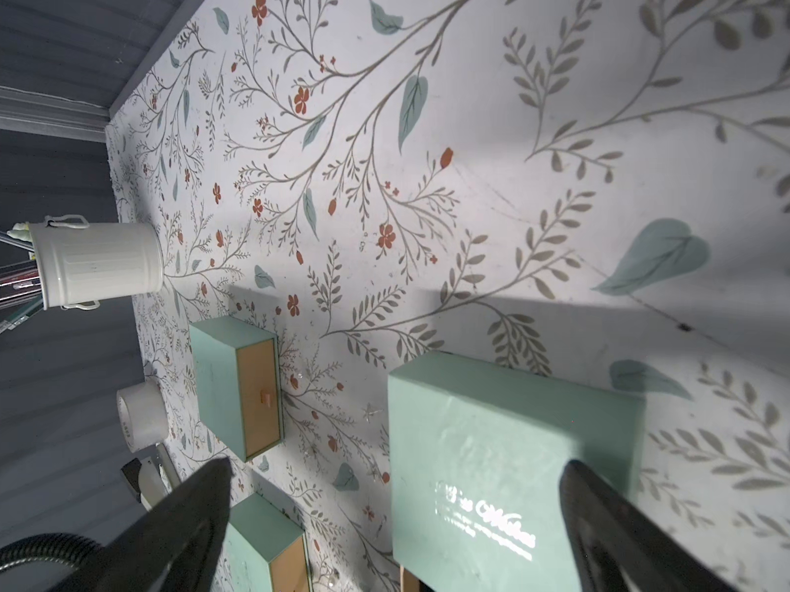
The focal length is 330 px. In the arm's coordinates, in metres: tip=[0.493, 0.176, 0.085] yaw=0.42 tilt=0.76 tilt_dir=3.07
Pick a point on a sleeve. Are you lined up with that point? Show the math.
Sleeve: pixel (502, 462)
Where the gripper would land if lowered vertically: (466, 424)
Gap right in the image ≈ 0.014 m
Gap up in the image ≈ -0.008 m
Image right, in the arm's axes = (cos(yaw), sin(yaw)) = (cos(0.42), sin(0.42)) = (0.913, 0.408)
Image up, in the arm's axes = (-sin(yaw), cos(yaw)) = (-0.408, 0.913)
Move = gap right × image right + gap up × image up = 0.014 × (0.913, 0.408) + (-0.008) × (-0.408, 0.913) = (0.016, -0.002) m
Goal = tip + move = (0.493, 0.176) + (0.016, -0.002) = (0.509, 0.174) m
Length of the move = √(0.016² + (-0.002)²) = 0.016 m
Lined up (within 0.02 m)? 0.016 < 0.02, so yes
